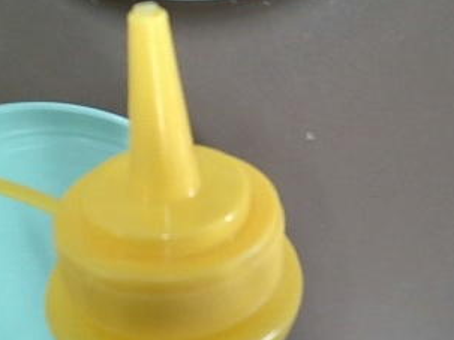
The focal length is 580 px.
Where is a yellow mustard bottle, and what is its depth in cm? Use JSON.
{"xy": [174, 292], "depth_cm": 9.7}
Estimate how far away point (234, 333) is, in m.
0.103
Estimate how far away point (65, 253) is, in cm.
10.1
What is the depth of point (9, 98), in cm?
26.1
